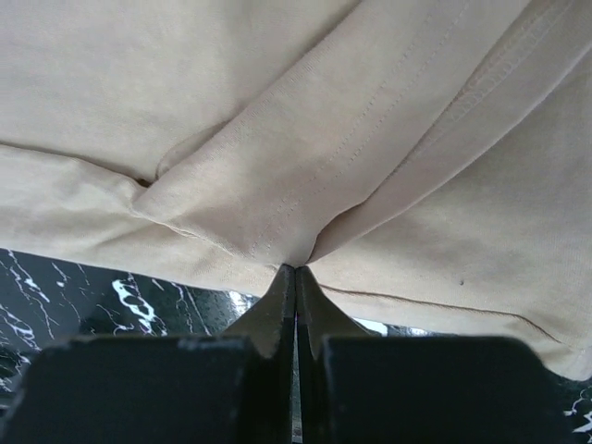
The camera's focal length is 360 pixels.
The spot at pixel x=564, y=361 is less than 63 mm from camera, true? No.
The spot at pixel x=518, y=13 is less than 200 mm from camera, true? Yes.
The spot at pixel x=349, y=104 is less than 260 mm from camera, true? Yes.
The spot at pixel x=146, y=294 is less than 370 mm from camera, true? Yes.
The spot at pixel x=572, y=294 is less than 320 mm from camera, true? Yes.
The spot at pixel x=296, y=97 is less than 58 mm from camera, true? No.
